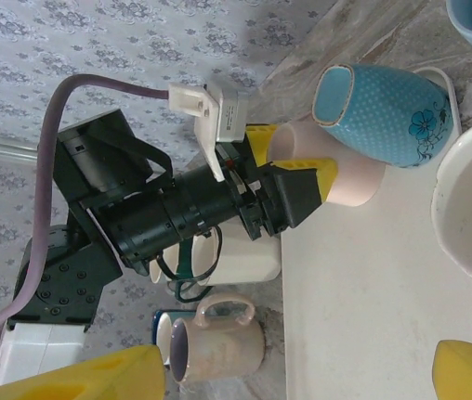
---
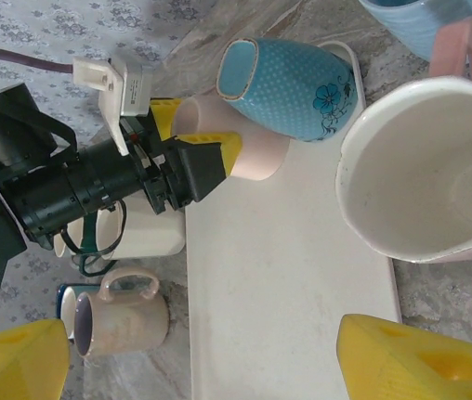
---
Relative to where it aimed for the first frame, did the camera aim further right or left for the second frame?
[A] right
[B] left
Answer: A
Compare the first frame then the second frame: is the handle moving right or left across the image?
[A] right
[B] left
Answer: B
